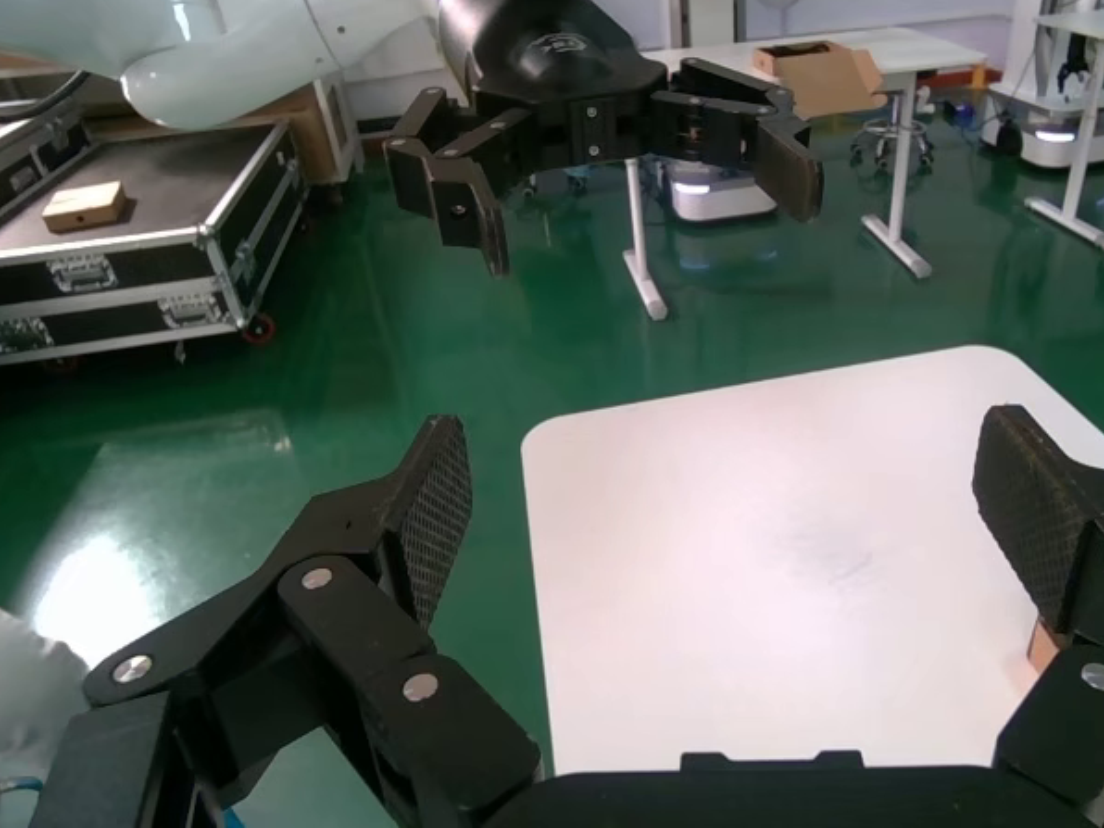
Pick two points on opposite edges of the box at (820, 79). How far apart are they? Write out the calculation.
Actual span ≈ 19.7 cm
Endpoints: (816, 43), (824, 113)
Span in pixels = √((824 − 816)² + (113 − 43)²) = 70 px
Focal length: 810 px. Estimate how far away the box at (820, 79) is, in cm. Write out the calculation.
Depth = focal length × actual span / span in pixels = 810 × 19.7 / 70 = 228.0 cm
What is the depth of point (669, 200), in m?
3.477
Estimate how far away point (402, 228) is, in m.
3.384
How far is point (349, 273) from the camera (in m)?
3.050
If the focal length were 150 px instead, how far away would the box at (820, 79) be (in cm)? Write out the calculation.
Depth = focal length × actual span / span in pixels = 150 × 19.7 / 70 = 42.2 cm
